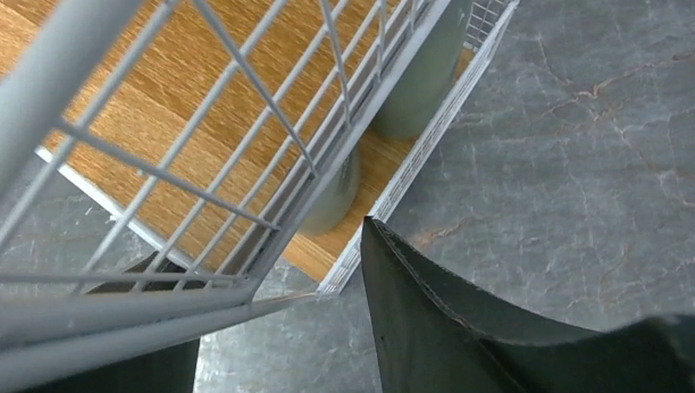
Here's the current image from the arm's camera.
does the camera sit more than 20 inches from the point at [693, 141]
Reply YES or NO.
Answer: NO
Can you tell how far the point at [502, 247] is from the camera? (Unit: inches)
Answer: 13.2
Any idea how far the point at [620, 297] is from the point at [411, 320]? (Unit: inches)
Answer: 11.0
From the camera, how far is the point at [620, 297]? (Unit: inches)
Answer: 12.8
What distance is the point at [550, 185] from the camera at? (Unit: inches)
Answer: 13.3
